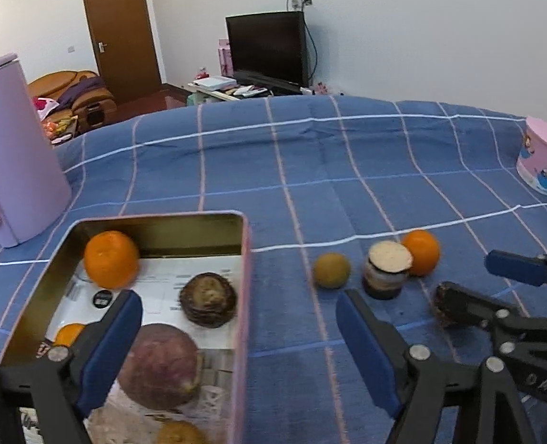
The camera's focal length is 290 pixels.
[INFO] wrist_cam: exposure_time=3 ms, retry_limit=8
Estimate how far from the lens the dark wrinkled fruit at x=207, y=300 is. (in m) Answer: 0.174 metres.
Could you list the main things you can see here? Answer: I can see a tray of round fruit-like items, a few more small round items on the cloth, a purple container, dark gripper fingers, a black screen, a brown door and a brown armchair.
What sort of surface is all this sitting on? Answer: It is a table covered with a blue cloth that has a pattern of crossing light lines.
Quick check: how far is the dark wrinkled fruit at x=207, y=300 from the big purple fruit at x=160, y=371 (m)? Answer: 0.061 metres.
Find the distance between the point at x=97, y=365 and the camera. (in m) Answer: 0.064 metres.
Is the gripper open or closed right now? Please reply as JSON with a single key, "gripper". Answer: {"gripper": "open"}
Between the brownish fruit at x=182, y=442 and the point at x=246, y=427, which is nearer the lens? Answer: The brownish fruit at x=182, y=442.
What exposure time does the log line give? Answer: 3 ms
